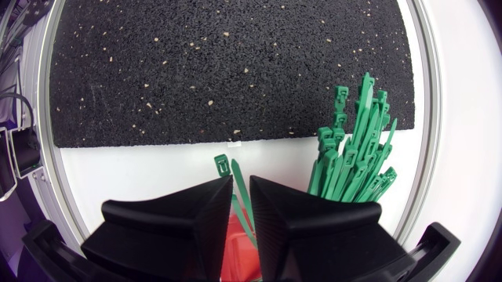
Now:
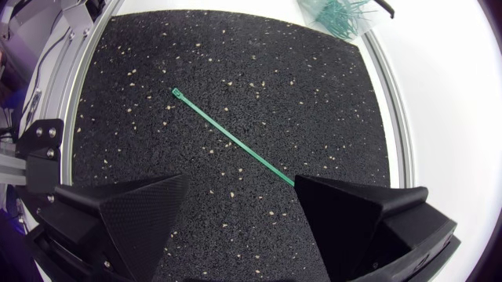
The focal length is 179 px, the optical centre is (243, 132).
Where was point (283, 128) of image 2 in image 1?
out of view
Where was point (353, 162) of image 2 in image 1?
out of view
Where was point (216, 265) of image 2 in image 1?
out of view
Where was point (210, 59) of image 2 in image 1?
out of view
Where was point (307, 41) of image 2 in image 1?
out of view
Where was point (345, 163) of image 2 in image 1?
out of view
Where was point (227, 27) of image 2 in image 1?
out of view
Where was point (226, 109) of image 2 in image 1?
out of view
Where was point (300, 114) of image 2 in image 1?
out of view
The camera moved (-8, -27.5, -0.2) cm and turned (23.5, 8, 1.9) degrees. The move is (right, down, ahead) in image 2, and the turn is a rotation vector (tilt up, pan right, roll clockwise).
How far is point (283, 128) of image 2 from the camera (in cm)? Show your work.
Match in image 1: out of view, so can't triangulate
Depth by eye ≈ 25.0 cm
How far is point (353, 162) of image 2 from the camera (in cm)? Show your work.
Match in image 1: out of view, so can't triangulate
Depth by eye ≈ 27.0 cm
